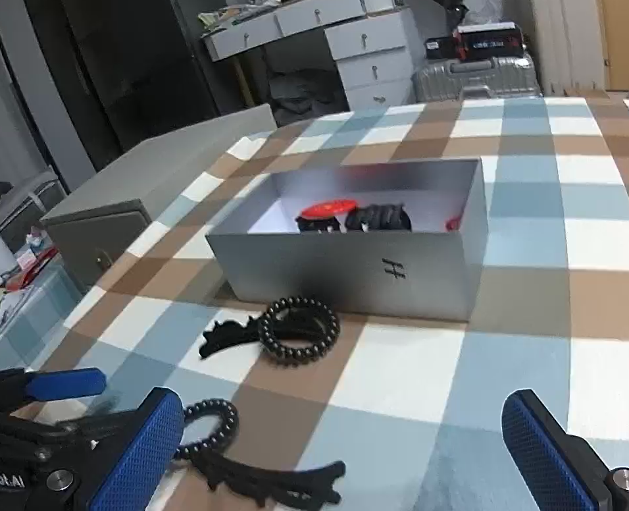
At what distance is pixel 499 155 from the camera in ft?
1.29

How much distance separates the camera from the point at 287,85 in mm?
2010

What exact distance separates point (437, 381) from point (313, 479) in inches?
3.30

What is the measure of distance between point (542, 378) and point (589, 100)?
19.79 inches

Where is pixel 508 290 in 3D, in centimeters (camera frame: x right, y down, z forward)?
(12.3, 2.2, 23.7)

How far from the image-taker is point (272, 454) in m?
0.20

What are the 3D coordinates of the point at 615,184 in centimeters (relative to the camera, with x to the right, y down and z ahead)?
(26.9, -6.9, 28.9)

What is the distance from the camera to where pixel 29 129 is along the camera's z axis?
253.7 cm

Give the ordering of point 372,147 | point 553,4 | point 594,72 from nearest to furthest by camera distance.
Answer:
point 372,147
point 553,4
point 594,72

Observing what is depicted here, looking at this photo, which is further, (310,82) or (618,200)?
(310,82)

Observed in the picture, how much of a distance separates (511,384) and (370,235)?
11.1 centimetres

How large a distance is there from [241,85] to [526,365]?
85.69 inches

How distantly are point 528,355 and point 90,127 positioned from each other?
118.16 inches

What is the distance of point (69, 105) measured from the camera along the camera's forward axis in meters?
2.39

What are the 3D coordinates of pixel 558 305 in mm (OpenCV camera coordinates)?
(147, 29, 212)

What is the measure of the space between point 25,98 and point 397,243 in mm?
3432

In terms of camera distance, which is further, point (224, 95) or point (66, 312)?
point (224, 95)

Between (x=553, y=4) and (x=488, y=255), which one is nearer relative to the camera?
(x=488, y=255)

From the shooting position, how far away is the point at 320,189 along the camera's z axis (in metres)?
0.34

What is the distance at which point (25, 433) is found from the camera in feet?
0.42

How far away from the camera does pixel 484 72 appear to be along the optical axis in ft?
4.15

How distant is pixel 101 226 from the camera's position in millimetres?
601

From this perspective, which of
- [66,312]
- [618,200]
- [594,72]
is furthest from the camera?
[594,72]
